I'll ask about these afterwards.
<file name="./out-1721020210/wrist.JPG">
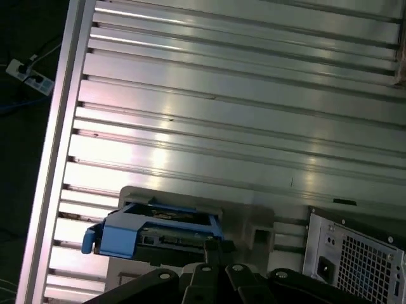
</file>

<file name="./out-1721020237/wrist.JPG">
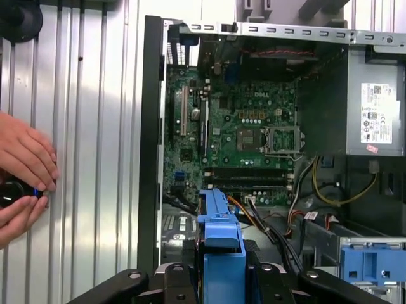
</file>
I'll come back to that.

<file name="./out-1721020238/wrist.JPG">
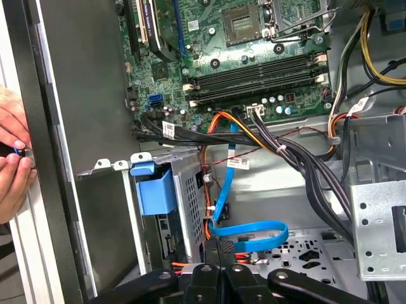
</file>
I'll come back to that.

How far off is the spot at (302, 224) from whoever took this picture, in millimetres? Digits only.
317
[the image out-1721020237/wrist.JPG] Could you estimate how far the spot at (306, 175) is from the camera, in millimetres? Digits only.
468
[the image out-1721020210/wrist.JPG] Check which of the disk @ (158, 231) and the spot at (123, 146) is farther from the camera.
spot at (123, 146)
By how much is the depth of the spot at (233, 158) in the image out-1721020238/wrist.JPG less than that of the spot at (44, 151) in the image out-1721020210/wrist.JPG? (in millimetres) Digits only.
91
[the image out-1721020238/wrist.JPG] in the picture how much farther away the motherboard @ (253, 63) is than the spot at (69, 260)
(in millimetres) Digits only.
101
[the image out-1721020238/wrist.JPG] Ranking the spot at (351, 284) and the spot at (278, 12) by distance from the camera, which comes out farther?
spot at (278, 12)
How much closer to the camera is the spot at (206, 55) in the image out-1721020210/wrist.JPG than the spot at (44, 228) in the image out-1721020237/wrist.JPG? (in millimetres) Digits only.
85
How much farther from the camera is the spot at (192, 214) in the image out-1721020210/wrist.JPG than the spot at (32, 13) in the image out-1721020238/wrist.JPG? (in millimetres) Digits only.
123
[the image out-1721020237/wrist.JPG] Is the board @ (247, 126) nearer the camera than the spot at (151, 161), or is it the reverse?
spot at (151, 161)
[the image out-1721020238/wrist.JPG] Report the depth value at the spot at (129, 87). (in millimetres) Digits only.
328
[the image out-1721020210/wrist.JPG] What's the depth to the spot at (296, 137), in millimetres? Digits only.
369
